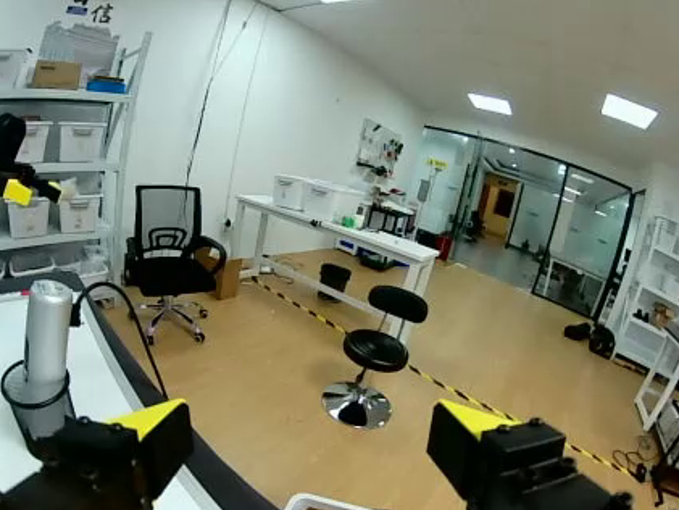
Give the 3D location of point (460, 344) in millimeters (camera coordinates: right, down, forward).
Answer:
(1026, 726, 2652)

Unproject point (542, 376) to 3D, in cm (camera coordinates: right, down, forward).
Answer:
(172.4, 95.7, 233.3)

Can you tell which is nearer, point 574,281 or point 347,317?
point 347,317

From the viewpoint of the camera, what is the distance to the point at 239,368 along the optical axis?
171.2 cm

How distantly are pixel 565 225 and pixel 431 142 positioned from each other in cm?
279.2

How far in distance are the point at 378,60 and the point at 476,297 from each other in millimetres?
3226

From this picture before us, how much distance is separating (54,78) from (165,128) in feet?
3.35

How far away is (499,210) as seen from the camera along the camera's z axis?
545.2 cm

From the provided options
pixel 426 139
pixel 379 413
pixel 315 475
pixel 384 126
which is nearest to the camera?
pixel 315 475

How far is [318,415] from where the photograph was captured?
1510 millimetres

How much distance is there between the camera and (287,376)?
175.8cm

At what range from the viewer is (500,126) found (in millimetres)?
5155

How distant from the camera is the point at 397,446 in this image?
55.12 inches

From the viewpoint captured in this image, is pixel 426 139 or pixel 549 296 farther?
pixel 426 139

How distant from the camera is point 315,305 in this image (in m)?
2.78

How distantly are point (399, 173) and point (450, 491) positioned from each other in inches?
194.48

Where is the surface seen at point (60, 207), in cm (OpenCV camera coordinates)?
(-157.1, -31.5, 144.3)

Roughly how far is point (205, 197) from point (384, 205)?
7.245 feet

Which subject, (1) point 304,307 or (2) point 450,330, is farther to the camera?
(2) point 450,330

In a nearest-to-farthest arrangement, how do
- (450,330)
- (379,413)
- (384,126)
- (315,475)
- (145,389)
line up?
(145,389)
(315,475)
(379,413)
(450,330)
(384,126)

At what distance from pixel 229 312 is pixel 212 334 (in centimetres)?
36.3

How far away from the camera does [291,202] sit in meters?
2.40

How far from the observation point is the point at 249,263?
315.0 centimetres
